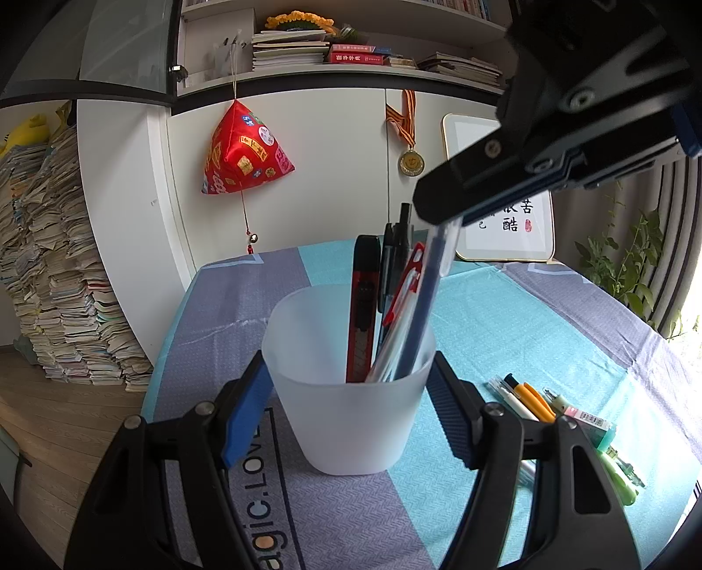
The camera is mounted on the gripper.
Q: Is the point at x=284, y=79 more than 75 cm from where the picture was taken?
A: no
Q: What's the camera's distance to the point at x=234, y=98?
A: 43.2 cm
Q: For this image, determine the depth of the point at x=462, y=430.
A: 7.2 cm
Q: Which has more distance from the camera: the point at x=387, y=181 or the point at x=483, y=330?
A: the point at x=387, y=181
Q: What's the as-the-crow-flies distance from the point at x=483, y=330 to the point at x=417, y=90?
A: 63.0 cm
